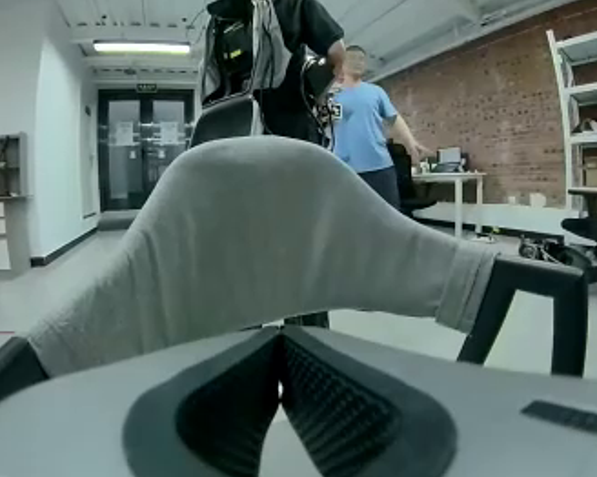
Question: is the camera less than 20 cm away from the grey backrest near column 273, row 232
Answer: No

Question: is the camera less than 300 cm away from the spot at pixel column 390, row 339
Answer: Yes

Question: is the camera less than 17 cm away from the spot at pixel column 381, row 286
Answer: No

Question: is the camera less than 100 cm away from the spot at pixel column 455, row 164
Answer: No

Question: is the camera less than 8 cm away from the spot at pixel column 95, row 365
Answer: No

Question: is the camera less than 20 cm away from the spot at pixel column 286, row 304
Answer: No

